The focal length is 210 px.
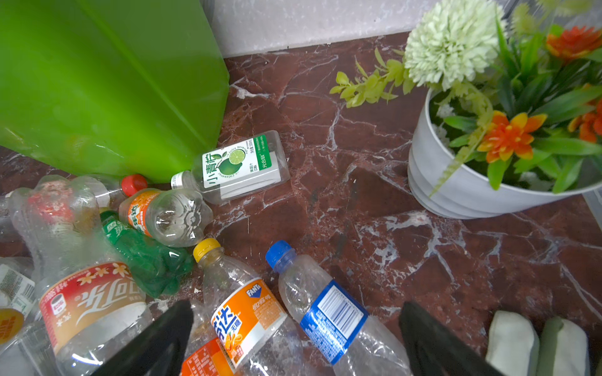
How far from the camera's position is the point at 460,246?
23.6 centimetres

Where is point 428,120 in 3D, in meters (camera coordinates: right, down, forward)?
(0.110, -0.053, 0.171)

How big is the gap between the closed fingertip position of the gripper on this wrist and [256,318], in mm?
117

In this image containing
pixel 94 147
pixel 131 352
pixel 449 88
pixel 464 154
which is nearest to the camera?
pixel 131 352

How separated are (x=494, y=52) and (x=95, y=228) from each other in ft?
1.265

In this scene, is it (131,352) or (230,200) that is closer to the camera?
(131,352)

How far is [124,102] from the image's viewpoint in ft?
0.655

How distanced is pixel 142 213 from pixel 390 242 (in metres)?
0.287

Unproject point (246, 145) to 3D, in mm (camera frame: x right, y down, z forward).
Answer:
(-64, -56, 291)

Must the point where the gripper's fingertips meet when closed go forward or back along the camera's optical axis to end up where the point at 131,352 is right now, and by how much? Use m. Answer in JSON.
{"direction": "back", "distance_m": 0.030}

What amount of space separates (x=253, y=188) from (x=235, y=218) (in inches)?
1.85

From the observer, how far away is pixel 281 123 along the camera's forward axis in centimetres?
34.9

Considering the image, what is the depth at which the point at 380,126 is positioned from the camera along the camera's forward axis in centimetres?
31.4

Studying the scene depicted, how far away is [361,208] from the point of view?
272 millimetres

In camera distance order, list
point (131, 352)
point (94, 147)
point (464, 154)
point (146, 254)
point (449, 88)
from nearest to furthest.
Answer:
point (131, 352) → point (464, 154) → point (449, 88) → point (146, 254) → point (94, 147)

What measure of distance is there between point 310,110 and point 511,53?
0.240 metres

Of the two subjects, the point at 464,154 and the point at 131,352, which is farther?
the point at 464,154

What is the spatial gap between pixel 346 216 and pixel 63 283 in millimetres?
279

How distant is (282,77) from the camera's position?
1.281ft

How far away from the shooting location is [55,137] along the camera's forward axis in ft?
0.759

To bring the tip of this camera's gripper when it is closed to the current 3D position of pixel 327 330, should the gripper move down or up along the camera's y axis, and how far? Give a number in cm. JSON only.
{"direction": "down", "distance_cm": 6.3}

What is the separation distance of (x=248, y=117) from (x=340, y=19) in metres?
0.255

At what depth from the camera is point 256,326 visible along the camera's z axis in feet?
0.615

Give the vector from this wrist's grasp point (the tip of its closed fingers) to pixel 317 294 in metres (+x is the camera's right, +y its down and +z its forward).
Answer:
(0.023, 0.040, 0.100)

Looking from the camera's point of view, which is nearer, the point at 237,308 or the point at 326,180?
the point at 237,308

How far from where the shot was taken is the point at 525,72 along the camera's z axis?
141mm

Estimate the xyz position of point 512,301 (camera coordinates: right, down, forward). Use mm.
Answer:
(219, 105, 210)
